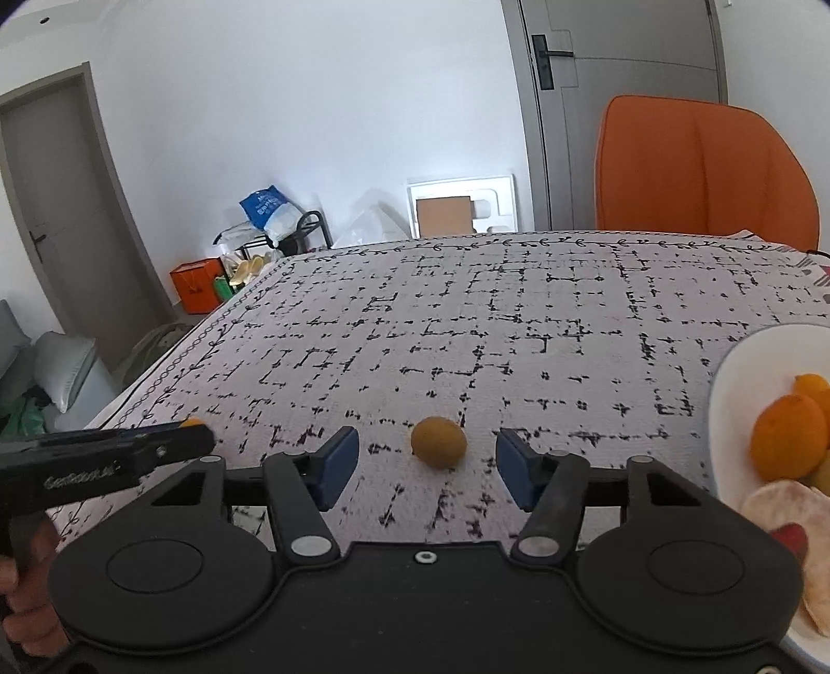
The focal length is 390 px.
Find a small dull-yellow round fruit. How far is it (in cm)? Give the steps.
Location: (439, 442)
Edges: (414, 425), (463, 459)
Apparent size = √((463 - 414)² + (459 - 425)²) = 60 px
Real size ≈ 2.9 cm
Distance from the camera = focal length × real size / apparent size = 390 × 2.9 / 60 = 18.9 cm
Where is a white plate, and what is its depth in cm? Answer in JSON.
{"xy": [727, 394], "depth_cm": 14.0}
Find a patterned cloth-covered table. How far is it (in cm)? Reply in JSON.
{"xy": [519, 322], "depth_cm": 27.6}
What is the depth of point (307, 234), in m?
1.736
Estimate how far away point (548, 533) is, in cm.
5.9
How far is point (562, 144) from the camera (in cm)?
133.7
